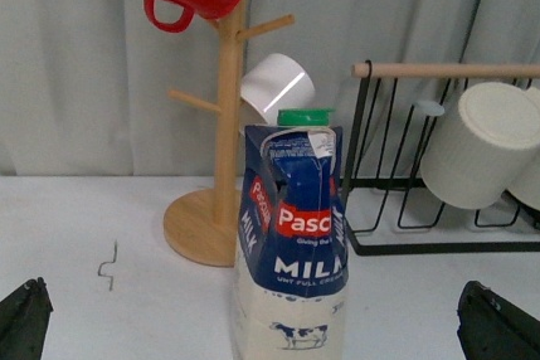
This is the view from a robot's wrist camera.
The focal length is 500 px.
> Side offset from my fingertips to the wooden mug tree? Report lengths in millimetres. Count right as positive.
-7
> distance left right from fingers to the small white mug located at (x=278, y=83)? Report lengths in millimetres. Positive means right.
66
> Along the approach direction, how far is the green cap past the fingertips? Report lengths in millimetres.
197
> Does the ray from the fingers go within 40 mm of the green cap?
No.
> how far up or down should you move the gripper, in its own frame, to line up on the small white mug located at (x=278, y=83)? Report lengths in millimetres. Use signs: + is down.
89
